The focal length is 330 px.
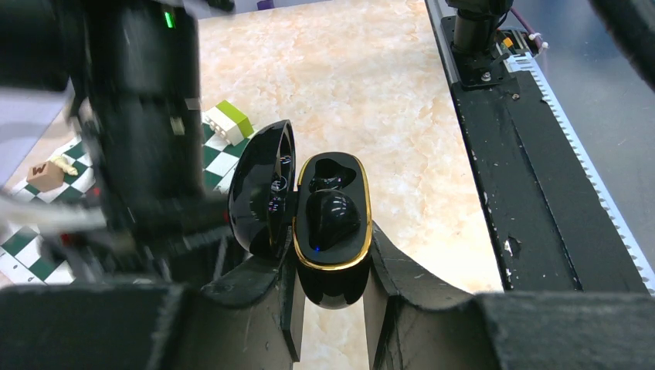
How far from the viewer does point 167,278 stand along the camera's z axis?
18.0 centimetres

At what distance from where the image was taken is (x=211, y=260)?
0.208 meters

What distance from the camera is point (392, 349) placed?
0.208 ft

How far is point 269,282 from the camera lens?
0.079 metres

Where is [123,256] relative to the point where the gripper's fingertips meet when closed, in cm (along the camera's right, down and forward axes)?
(-9.8, 1.4, 0.6)

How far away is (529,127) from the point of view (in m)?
0.430

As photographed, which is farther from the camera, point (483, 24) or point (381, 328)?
point (483, 24)

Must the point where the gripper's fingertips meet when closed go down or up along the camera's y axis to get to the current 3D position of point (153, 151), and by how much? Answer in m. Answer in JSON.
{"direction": "up", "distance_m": 0.037}

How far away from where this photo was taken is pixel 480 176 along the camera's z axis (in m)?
0.404

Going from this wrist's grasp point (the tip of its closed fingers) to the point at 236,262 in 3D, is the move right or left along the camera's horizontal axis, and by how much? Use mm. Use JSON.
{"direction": "left", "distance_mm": 65}

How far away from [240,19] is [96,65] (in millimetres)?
660

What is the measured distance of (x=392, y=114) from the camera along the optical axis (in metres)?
0.489

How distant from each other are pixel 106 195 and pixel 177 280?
59 millimetres

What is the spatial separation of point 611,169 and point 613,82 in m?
0.163

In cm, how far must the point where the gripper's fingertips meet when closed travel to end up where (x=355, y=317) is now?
21.3

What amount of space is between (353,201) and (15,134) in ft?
2.420

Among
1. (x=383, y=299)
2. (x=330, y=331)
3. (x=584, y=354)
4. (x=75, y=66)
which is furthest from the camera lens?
(x=330, y=331)

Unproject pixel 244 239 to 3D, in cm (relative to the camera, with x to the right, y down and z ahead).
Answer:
(-2.4, 1.5, 9.1)

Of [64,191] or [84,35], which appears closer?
[84,35]

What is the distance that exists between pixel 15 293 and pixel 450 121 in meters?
0.484

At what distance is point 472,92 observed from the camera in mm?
488

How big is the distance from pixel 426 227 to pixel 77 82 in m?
0.330

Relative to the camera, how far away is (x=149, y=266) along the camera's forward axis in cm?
17.2

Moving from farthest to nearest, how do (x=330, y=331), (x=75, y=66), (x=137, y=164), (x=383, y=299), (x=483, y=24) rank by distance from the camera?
(x=483, y=24) > (x=330, y=331) > (x=137, y=164) > (x=75, y=66) > (x=383, y=299)

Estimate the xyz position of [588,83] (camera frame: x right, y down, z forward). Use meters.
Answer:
(0.359, -0.142, 0.462)

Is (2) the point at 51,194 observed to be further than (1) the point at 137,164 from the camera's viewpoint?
Yes

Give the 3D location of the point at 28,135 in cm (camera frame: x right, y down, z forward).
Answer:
(-54.7, -9.0, 59.4)
